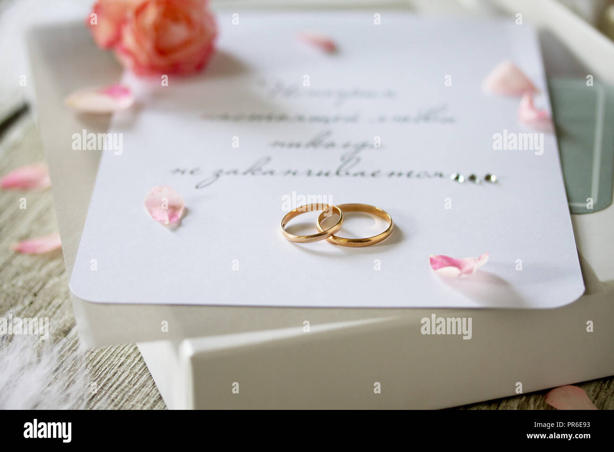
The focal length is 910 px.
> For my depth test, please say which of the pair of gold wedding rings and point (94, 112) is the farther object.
point (94, 112)
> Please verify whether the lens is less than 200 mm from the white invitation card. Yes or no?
no
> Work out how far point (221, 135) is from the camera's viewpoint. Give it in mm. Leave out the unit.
297
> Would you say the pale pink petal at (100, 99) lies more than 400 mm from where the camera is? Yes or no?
no
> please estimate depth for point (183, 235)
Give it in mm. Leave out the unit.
255
